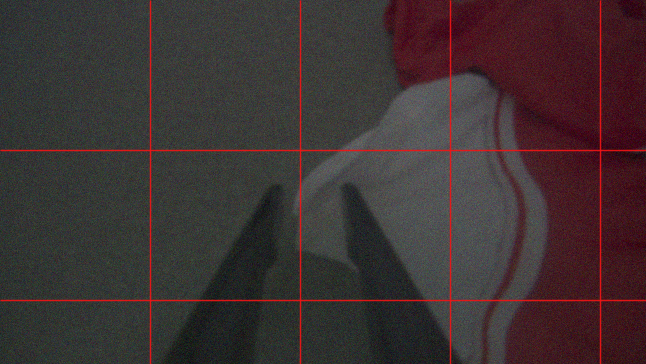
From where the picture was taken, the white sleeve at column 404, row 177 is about 131mm away.
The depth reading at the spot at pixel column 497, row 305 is 115mm.
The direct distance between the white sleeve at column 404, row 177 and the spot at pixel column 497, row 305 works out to 75mm.
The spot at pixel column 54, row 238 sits 136mm from the camera.
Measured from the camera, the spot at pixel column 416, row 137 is 134mm away.
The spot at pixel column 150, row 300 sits 125mm from the camera.
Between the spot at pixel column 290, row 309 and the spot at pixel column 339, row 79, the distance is 142mm.
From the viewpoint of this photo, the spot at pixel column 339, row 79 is 168mm away.
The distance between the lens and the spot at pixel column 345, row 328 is 122mm.
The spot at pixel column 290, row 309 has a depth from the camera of 124mm.
